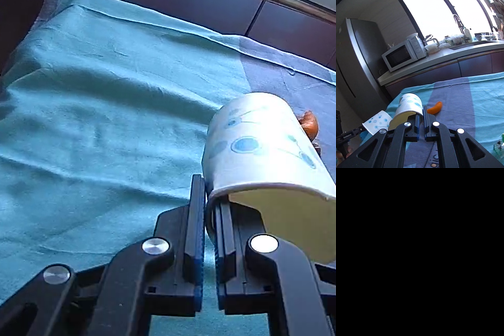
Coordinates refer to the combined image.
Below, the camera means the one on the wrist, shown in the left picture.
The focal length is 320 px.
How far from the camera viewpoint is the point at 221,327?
0.170m

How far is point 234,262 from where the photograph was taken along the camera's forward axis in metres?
0.082

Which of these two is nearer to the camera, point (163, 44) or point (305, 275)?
point (305, 275)

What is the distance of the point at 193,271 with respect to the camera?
8.1 centimetres

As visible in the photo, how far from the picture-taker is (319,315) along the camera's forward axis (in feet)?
0.193

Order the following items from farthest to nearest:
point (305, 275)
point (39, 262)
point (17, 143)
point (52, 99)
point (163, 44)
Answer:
point (163, 44) > point (52, 99) > point (17, 143) > point (39, 262) > point (305, 275)

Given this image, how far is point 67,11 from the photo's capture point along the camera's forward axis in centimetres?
31.2

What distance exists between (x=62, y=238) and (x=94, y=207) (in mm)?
30

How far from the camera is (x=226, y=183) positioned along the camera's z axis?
0.364 feet

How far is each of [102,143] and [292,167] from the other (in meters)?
0.150

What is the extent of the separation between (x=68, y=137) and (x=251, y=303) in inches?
7.05

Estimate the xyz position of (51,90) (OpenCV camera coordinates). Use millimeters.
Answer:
(-93, -57, 236)

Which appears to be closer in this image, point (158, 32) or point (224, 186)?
point (224, 186)

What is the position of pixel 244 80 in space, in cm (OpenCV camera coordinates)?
(8.8, -10.0, 35.4)

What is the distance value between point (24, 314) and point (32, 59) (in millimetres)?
230

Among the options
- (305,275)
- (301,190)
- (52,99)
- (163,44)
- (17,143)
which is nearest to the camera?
(305,275)

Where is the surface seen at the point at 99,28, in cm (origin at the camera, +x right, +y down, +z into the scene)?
(-7.8, -14.7, 31.8)

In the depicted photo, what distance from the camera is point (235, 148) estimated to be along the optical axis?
4.99 inches

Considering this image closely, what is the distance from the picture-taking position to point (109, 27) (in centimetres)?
32.5

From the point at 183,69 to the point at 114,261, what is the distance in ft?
0.908

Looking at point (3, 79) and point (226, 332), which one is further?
point (3, 79)

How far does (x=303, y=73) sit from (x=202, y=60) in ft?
0.562

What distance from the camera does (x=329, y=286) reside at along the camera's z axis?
2.86 inches
